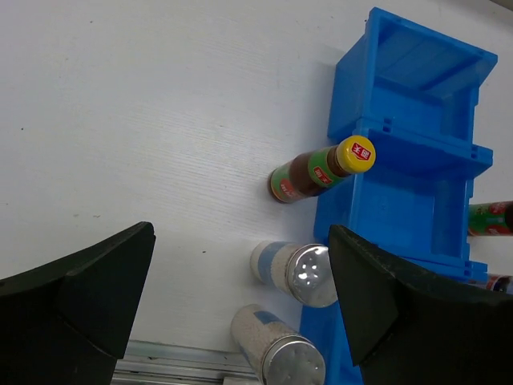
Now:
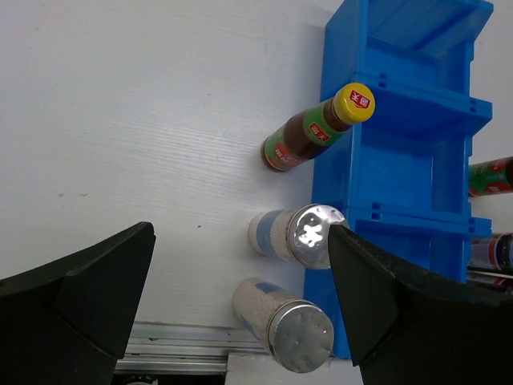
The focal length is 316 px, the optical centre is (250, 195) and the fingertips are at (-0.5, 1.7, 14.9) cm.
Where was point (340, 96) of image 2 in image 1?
[343, 147]
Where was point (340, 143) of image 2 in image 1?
[343, 183]
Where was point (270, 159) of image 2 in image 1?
[276, 191]
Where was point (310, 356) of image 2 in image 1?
out of view
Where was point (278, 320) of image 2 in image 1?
[273, 354]
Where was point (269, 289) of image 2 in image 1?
[267, 320]
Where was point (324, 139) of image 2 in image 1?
[326, 182]
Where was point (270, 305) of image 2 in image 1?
[266, 338]
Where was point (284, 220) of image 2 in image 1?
[285, 256]
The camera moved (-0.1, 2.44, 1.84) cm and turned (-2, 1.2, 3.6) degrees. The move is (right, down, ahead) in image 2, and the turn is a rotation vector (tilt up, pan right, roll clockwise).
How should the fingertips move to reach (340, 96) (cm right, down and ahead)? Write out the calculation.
Same point in image 1: (343, 147)
Lens distortion: small
With the camera's turn undone = (343, 147) rotated by (2, -1.2, -3.6) degrees = (333, 130)
Parallax in y = 130 - 96 = 34 px
Pixels from centre = 130 - 195 = -65 px
Depth = (focal length × move down - pixels from centre × move ahead) / parallax = (316 × 2.44 - (-65) × 1.84) / 34 = (771.04 - (-119.6)) / 34 = 890.64 / 34 = 26.2 cm
Right of the camera = (x - centre x) × depth / focal length = (340 - 250) × 26.2 / 316 = 7.5 cm
Down from the camera = (y - centre y) × depth / focal length = (96 - 195) × 26.2 / 316 = -8.2 cm
From the fingertips = (right, down, depth) - fingertips = (7.5, -8.2, 26.2) - (-0.5, 1.7, 14.9) = (8.0, -9.9, 11.3) cm
Between the fingers? no
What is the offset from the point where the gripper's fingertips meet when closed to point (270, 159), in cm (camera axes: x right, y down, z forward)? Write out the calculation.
Same point in image 1: (276, 191)
Lens distortion: small
With the camera's turn undone = (276, 191) rotated by (2, -1.2, -3.6) degrees = (269, 179)
Parallax in y = 179 - 159 = 20 px
Pixels from centre = 179 - 195 = -16 px
Depth = (focal length × move down - pixels from centre × move ahead) / parallax = (316 × 2.44 - (-16) × 1.84) / 20 = (771.04 - (-29.44)) / 20 = 800.48 / 20 = 40.0 cm
Right of the camera = (x - centre x) × depth / focal length = (270 - 250) × 40.0 / 316 = 2.5 cm
Down from the camera = (y - centre y) × depth / focal length = (159 - 195) × 40.0 / 316 = -4.6 cm
From the fingertips = (right, down, depth) - fingertips = (2.5, -4.6, 40.0) - (-0.5, 1.7, 14.9) = (3.0, -6.3, 25.1) cm
Between the fingers? no
